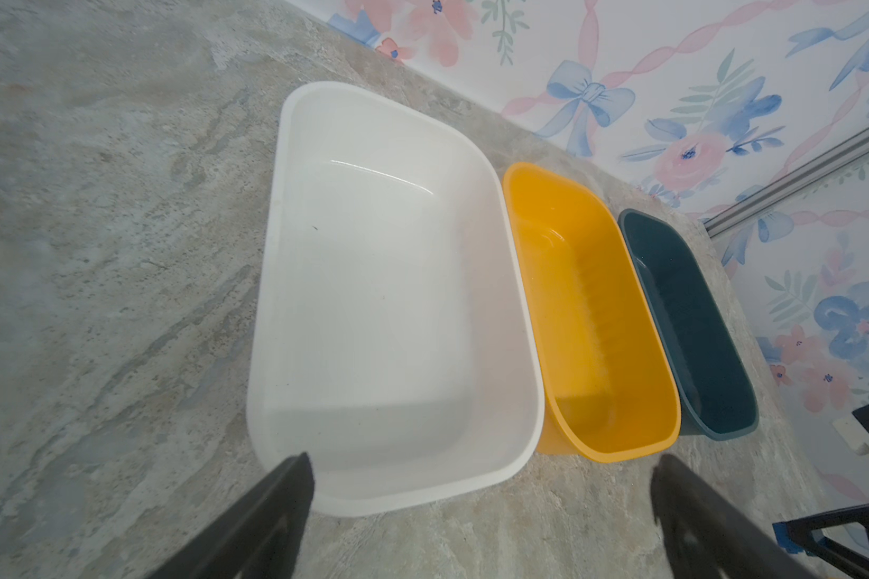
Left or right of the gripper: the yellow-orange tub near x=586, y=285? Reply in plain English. With respect to the fingers, the yellow-orange tub near x=586, y=285 is located on the right.
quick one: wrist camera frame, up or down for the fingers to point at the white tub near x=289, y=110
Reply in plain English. To aim directly at the white tub near x=289, y=110, the end effector must shift, in its own camera frame, up.
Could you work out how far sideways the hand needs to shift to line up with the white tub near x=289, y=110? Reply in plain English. The side offset from the fingertips to the white tub near x=289, y=110 works out to 0.111 m to the left.
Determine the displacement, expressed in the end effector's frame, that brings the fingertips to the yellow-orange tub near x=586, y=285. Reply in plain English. In the tool frame, the offset from the fingertips to the yellow-orange tub near x=586, y=285 is 0.124 m to the right, 0.107 m down and 0.292 m forward.
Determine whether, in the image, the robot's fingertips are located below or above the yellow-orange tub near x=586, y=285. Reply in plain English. In the image, the robot's fingertips are below the yellow-orange tub near x=586, y=285.
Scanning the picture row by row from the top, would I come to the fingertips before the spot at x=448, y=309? No.
